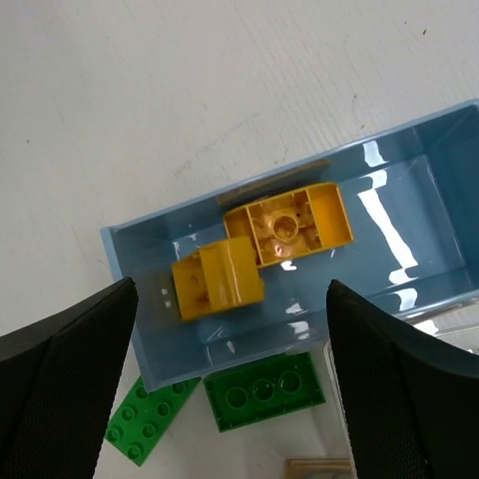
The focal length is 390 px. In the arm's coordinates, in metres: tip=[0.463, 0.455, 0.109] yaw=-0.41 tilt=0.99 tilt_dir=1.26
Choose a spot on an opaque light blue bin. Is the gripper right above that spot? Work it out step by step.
Opaque light blue bin: pixel (442, 232)
Where the gripper would land: (243, 287)
Gap right in the image ≈ 0.103 m
Gap up in the image ≈ 0.031 m
Image right, in the arm's axes = (cos(yaw), sin(yaw)) = (cos(-0.41), sin(-0.41)) = (0.917, -0.399)
Image up, in the arm's axes = (-sin(yaw), cos(yaw)) = (0.399, 0.917)
Move = gap right * image right + gap up * image up = 0.103 * (0.917, -0.399) + 0.031 * (0.399, 0.917) = (0.107, -0.013) m
Target = tip + move = (0.463, 0.455) + (0.107, -0.013) = (0.570, 0.442) m
Distance to move = sqrt(0.107^2 + (-0.013)^2) = 0.108 m
Lined up (within 0.02 m)? 0.108 >= 0.02, so no
